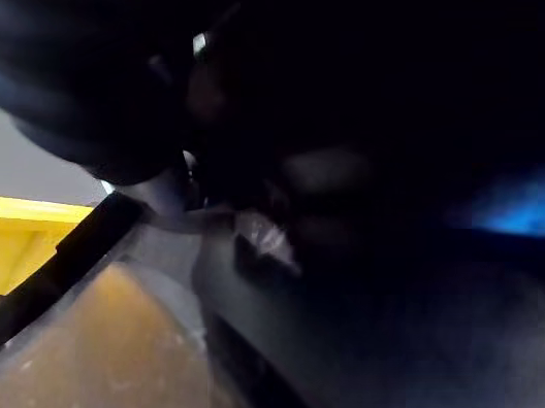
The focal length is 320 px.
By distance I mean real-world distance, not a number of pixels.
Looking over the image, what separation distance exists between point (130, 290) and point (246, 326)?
36 mm

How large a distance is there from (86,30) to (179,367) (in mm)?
65

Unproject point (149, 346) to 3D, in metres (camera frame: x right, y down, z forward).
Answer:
(-0.029, 0.034, 0.074)

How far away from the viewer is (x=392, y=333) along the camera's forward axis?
0.064 metres

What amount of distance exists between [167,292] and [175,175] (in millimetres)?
31

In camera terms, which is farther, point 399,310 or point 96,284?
point 96,284

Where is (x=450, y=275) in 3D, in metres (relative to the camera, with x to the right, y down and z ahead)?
(0.035, 0.014, 0.065)

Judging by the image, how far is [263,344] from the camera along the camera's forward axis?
70 millimetres

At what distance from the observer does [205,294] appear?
0.266ft

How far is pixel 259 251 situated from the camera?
81mm

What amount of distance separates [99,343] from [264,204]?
5.5 cm

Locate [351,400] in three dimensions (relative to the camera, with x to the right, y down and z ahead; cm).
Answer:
(1.5, 3.7, 6.0)

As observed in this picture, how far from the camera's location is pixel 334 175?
70 millimetres

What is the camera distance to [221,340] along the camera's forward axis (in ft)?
0.244

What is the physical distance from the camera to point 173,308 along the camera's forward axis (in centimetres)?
8.1

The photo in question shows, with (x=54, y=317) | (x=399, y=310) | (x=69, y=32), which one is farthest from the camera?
(x=54, y=317)

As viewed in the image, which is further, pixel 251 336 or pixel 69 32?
pixel 251 336

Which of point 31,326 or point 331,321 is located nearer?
point 331,321

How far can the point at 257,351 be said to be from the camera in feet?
0.233

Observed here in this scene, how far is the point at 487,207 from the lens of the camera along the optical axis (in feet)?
0.206

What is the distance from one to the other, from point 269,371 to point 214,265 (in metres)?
0.030

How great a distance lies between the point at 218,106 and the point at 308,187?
1.02 inches

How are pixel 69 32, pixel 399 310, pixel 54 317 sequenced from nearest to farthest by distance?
pixel 69 32, pixel 399 310, pixel 54 317
